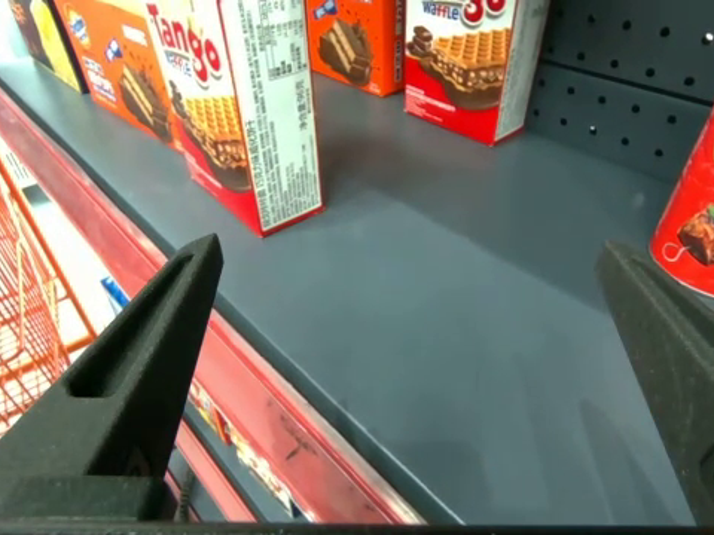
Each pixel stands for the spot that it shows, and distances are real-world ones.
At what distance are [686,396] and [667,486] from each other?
0.14m

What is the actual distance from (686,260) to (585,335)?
7.7 centimetres

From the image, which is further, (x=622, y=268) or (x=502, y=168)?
(x=502, y=168)

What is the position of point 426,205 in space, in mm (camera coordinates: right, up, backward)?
(49, 43, -339)

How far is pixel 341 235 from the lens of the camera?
317 mm

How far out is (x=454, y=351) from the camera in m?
0.24

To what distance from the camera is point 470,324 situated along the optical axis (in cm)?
25.6

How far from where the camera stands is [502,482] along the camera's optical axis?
0.19m

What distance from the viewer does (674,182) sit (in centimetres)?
34.7

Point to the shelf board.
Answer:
[469,297]

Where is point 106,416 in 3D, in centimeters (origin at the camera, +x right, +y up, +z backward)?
(-3.7, -2.2, -7.4)

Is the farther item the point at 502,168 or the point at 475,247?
the point at 502,168

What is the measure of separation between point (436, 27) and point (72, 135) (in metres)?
0.32

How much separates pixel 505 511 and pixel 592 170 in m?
0.28

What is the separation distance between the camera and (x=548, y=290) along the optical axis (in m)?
0.27

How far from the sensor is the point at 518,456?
0.657 ft

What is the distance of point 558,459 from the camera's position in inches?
7.81

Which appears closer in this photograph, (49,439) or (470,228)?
(49,439)
